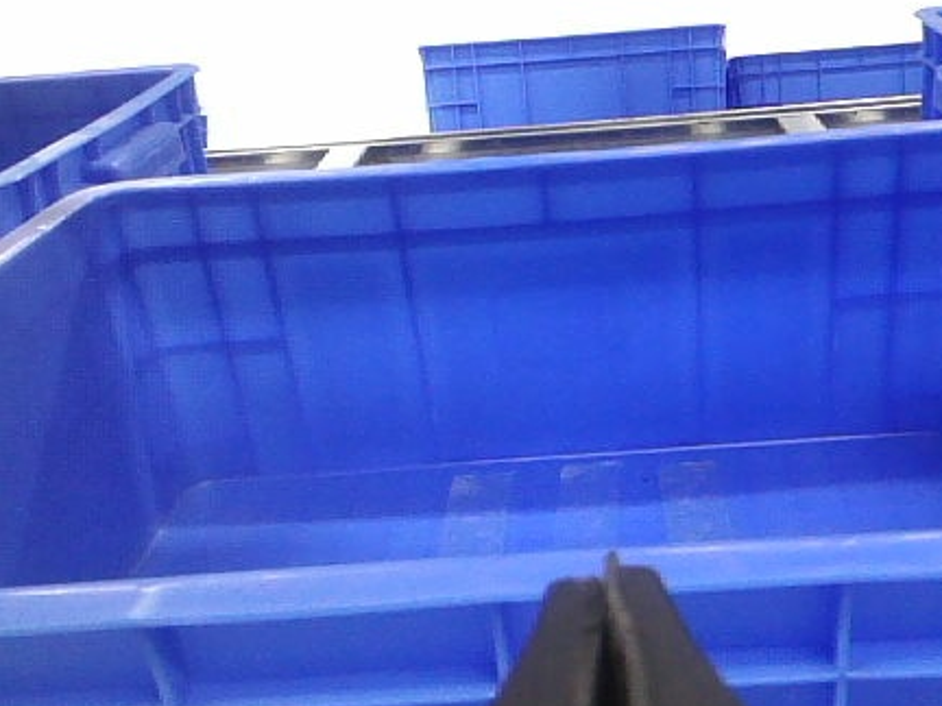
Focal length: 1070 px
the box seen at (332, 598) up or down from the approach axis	down
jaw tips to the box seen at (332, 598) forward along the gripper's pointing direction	0.08 metres
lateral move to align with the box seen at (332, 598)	0.05 metres to the left
